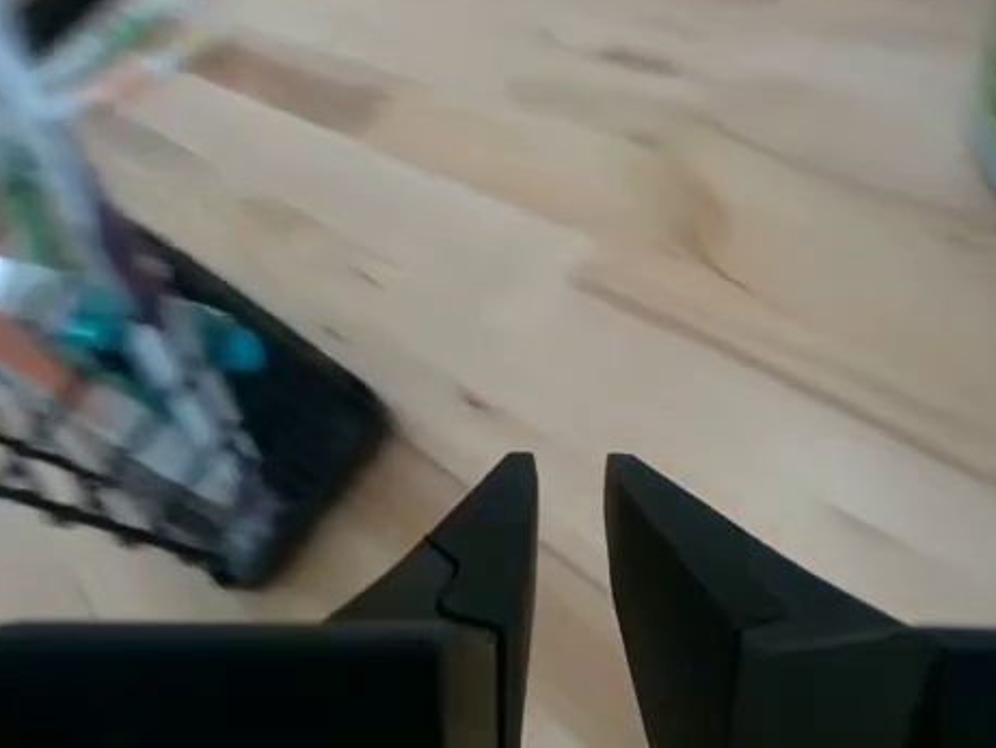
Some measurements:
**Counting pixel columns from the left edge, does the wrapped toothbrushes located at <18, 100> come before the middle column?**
yes

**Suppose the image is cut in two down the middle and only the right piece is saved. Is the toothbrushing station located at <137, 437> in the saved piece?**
no

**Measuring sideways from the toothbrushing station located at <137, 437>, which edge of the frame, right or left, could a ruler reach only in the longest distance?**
right

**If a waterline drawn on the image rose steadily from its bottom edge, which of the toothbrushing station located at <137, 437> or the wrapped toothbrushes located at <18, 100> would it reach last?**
the wrapped toothbrushes

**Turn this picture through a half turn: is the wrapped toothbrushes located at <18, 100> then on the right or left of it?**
right

